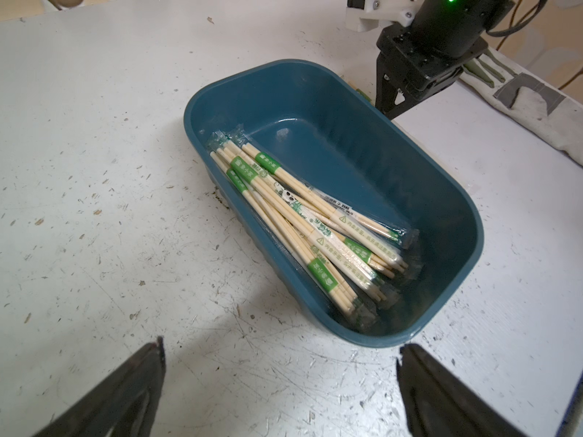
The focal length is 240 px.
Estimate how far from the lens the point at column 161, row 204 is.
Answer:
about 9.1 inches
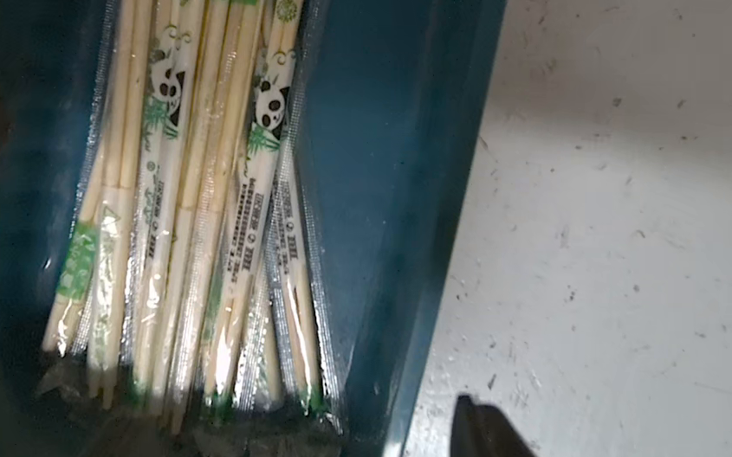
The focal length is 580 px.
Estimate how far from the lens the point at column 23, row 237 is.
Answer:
about 8.6 inches
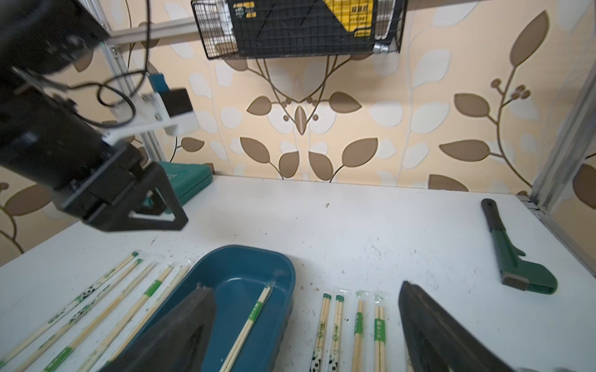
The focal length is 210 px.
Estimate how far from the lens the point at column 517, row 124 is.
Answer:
about 18.0 inches
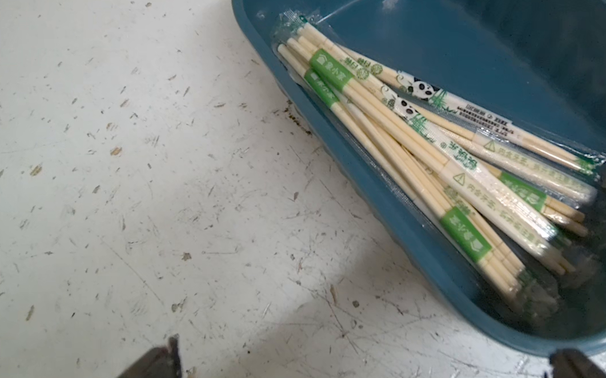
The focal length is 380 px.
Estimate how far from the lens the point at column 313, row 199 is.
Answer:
about 8.9 inches
